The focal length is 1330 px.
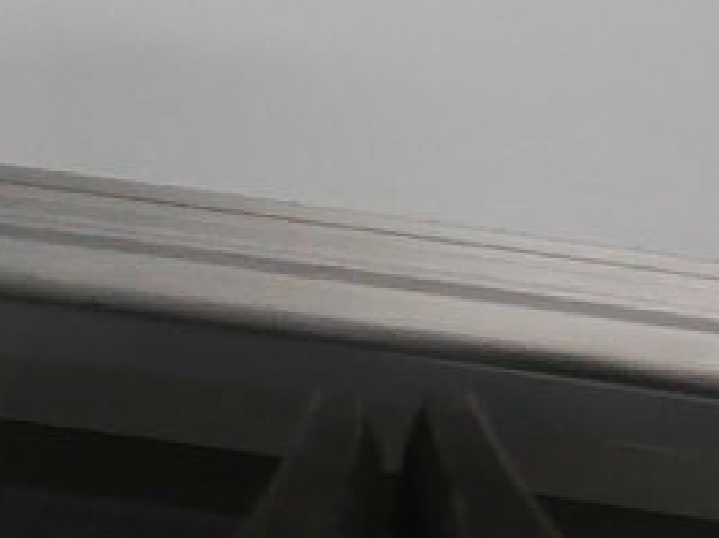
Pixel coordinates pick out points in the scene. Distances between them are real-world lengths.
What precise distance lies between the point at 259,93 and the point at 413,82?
25mm

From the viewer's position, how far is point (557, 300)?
207 millimetres

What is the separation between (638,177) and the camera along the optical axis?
0.679ft

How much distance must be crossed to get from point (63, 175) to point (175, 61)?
2.5 centimetres

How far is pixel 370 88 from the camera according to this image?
0.685ft

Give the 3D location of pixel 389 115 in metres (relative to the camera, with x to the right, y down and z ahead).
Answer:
(0.005, -0.024, 0.209)

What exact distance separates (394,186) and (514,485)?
11.5 cm

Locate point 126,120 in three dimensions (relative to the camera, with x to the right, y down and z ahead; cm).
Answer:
(-3.7, -2.3, 21.1)

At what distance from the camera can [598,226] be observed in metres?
0.207

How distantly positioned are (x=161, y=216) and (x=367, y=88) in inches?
1.50

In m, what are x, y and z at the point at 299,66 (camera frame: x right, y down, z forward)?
(-0.009, -0.032, 0.209)

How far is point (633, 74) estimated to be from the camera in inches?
8.13

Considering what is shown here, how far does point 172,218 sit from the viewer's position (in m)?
0.211

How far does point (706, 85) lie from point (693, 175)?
0.014m

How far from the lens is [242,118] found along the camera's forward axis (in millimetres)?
210

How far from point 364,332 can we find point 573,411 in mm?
34

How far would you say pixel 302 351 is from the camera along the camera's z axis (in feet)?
0.670

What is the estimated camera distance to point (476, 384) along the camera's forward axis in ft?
0.671
